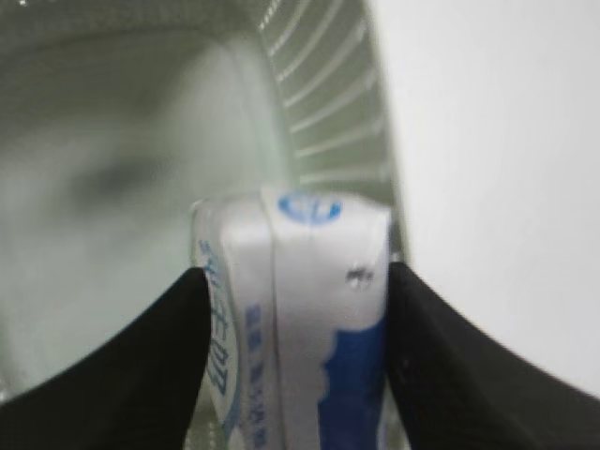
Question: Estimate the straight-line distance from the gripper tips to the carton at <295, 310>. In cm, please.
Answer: 2.2

